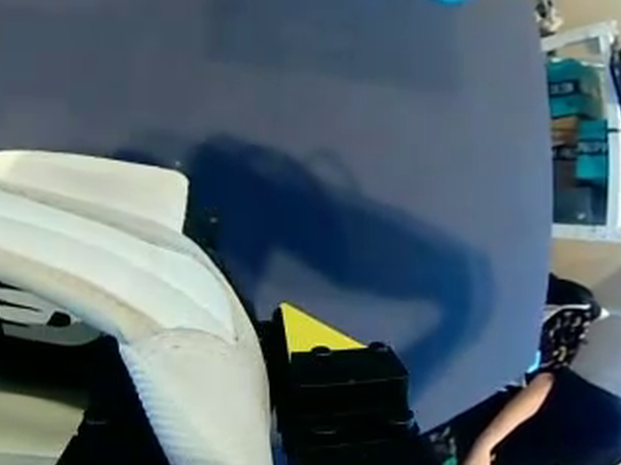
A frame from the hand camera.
Q: Of the spot at pixel (x=444, y=311) and the spot at pixel (x=518, y=268), which is a longer way from the camera? Tell me briefly.
A: The spot at pixel (x=518, y=268).
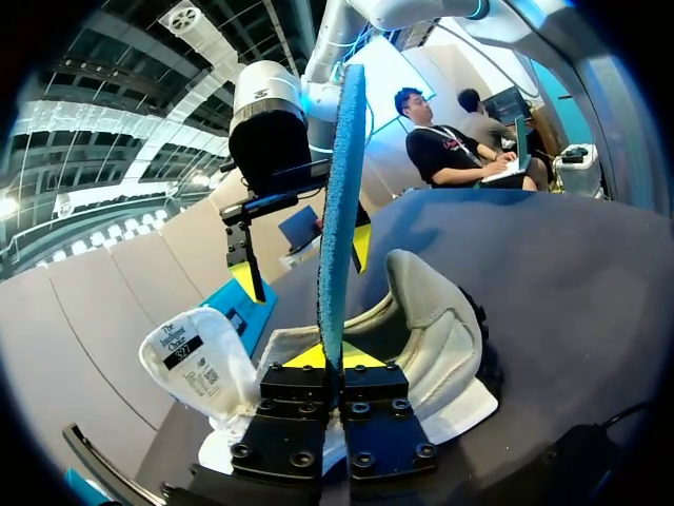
Q: Of the spot at pixel (x=251, y=190) and the spot at pixel (x=211, y=110), which is a longer way from the camera? Tell me briefly.
A: The spot at pixel (x=211, y=110).
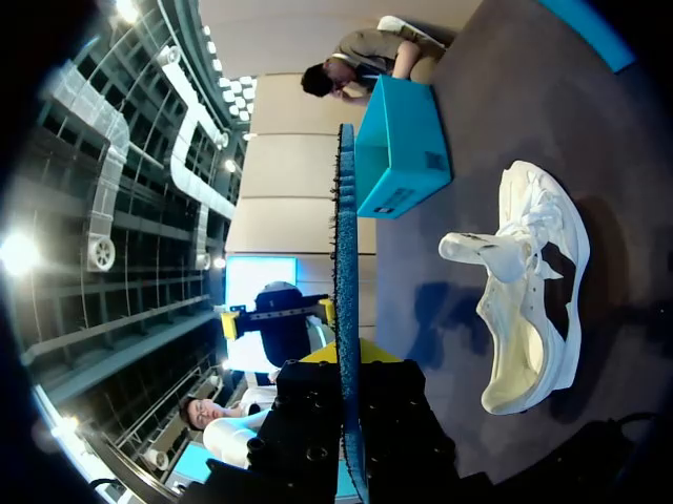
Q: Of the spot at pixel (x=433, y=203) and the spot at pixel (x=199, y=131), which is a longer way from the camera? Tell me briefly.
A: The spot at pixel (x=199, y=131).
